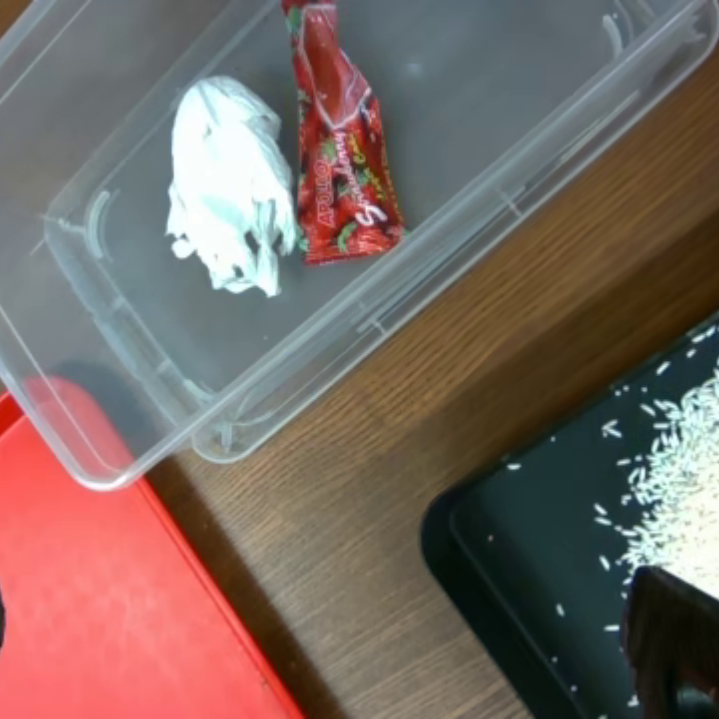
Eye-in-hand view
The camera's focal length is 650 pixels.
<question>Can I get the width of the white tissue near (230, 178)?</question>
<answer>Maybe 6.2 cm.</answer>
